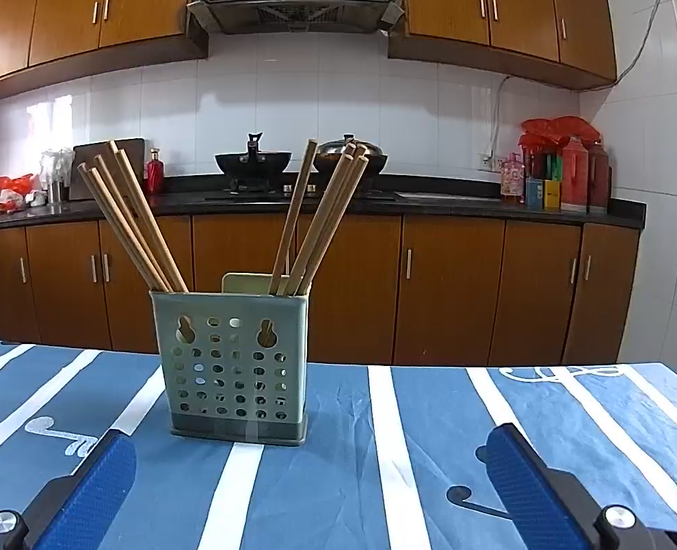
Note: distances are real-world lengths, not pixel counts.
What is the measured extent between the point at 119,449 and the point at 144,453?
0.284m

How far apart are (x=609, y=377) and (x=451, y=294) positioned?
108.4 centimetres

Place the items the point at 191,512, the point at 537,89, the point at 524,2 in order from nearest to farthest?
the point at 191,512 < the point at 524,2 < the point at 537,89

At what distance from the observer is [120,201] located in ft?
0.934

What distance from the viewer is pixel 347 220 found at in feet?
4.905

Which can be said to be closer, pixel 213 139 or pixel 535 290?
pixel 535 290

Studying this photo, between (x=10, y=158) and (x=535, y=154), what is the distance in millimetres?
2852

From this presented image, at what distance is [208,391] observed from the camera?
35.2 centimetres

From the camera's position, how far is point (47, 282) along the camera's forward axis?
144.4 cm

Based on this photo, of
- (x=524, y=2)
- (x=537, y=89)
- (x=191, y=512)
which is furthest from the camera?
(x=537, y=89)

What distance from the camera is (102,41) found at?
1.423 meters

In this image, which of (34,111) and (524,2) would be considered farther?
(34,111)

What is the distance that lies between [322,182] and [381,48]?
816 mm

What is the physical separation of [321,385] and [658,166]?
1841 mm

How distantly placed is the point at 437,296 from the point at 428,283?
2.59 inches

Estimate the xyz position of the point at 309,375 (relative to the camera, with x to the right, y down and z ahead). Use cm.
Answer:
(-3.5, 12.0, 49.9)

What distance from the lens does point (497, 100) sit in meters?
1.966

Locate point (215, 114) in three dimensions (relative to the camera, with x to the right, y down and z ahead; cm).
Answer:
(-58.6, -79.0, 189.5)

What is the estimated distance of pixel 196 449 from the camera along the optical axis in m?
0.344

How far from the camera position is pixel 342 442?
0.370 m

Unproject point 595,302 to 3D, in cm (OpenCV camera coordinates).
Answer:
(114.8, 9.7, 163.1)

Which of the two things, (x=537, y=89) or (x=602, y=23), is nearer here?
(x=602, y=23)

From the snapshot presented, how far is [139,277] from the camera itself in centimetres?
147.8
